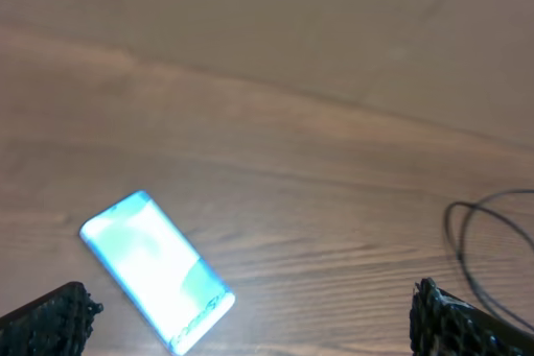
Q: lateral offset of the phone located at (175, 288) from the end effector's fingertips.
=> Left: 3.1in.
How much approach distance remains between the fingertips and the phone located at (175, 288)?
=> Approximately 7.1in.
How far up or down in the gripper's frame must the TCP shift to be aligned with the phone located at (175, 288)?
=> Down: 6.7in.
